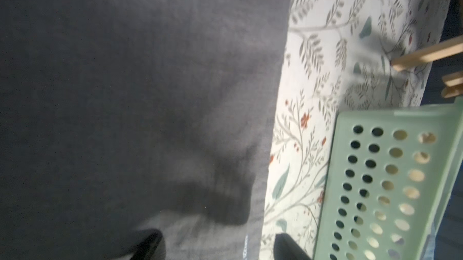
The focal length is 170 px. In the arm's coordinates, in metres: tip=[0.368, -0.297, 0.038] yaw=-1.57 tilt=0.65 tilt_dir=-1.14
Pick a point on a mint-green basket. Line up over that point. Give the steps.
Mint-green basket: at (397, 150)
Spot straight below the gripper: (201, 224)
Error right in the image ≈ 0.163 m
Error up in the image ≈ 0.034 m
Image right, in the arm's axes = (cos(yaw), sin(yaw)) = (cos(-1.57), sin(-1.57)) = (0.001, -1.000)
Image up, in the arm's axes = (-sin(yaw), cos(yaw)) = (1.000, 0.001)
Move = error right × image right + error up × image up = 0.163 × (0.001, -1.000) + 0.034 × (1.000, 0.001) = (0.034, -0.163) m
Goal = tip + move = (0.368, -0.297) + (0.034, -0.163) = (0.402, -0.460) m
Distance to move = √(0.034² + (-0.163)²) = 0.167 m
Lined up before moving (within 0.02 m)? 0.167 ≥ 0.02, so no
